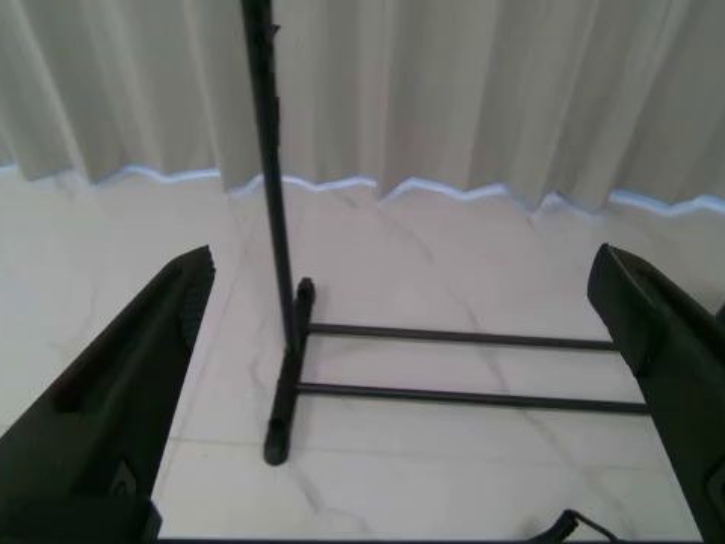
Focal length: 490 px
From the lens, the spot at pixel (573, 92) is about 45 inches away.
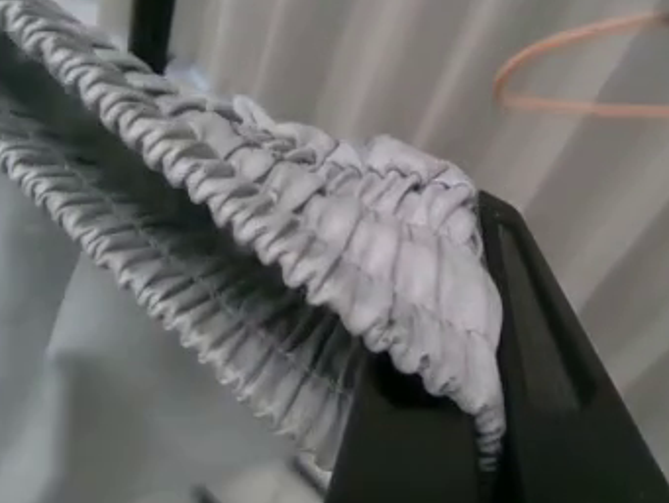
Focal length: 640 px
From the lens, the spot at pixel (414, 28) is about 47 inches away.
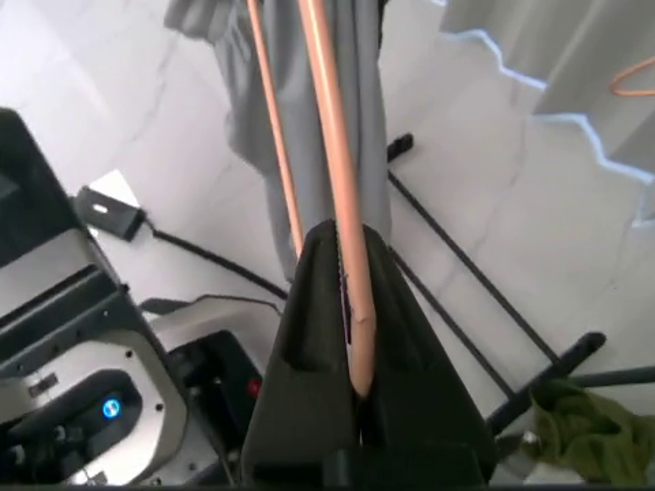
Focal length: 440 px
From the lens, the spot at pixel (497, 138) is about 52 inches away.
